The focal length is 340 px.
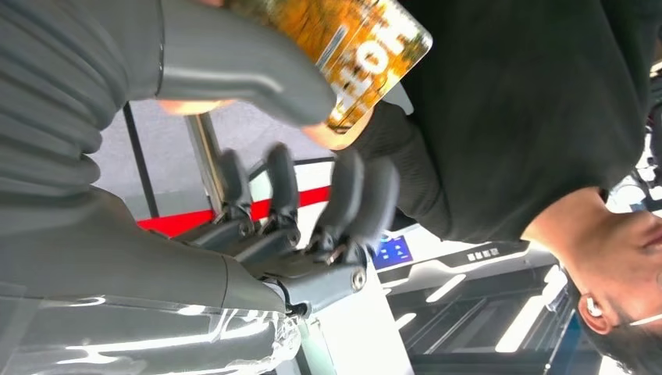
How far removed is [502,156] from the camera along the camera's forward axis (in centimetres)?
45.3

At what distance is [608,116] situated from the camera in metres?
0.43

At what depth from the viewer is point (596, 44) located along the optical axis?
16.14 inches

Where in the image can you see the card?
[361, 46]
